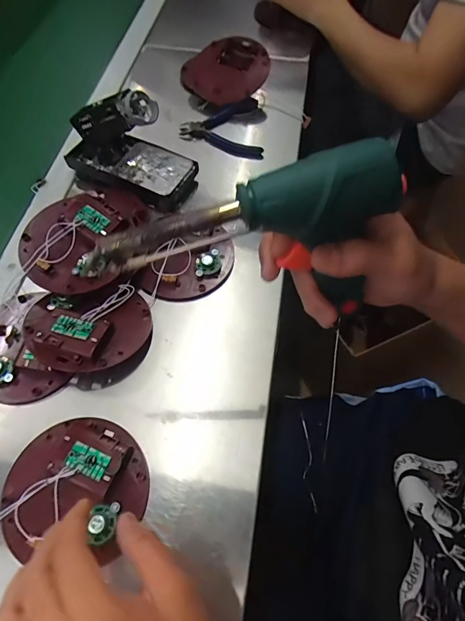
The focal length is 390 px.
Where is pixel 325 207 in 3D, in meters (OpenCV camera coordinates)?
(0.051, -0.056, 0.213)

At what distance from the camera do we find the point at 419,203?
101.9 centimetres

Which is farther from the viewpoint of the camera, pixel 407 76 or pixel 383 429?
pixel 407 76

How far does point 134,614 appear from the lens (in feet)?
0.670

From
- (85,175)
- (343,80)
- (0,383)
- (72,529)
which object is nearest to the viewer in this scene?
(72,529)

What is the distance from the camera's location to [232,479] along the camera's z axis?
500 mm

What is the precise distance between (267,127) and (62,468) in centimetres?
55.8

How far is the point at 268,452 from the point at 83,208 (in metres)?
0.365

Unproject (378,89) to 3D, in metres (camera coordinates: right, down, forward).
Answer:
(0.269, -0.409, 0.720)

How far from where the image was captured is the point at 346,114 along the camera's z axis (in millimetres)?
833

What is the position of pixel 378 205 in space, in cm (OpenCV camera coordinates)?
(8.4, -6.0, 22.5)

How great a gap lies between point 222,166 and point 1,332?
0.385m

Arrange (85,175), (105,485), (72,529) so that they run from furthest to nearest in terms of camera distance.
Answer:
(85,175) → (105,485) → (72,529)

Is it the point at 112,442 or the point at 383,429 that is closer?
the point at 112,442

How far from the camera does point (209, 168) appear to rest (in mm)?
611

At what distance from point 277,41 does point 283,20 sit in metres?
0.052

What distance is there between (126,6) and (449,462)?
48.74 inches

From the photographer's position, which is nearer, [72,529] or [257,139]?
[72,529]

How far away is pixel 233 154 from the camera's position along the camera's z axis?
579 millimetres

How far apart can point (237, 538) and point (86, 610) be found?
29.4cm

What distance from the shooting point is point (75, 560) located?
0.214 meters

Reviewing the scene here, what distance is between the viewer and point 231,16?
42.53 inches

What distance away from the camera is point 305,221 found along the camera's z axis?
8.67 inches
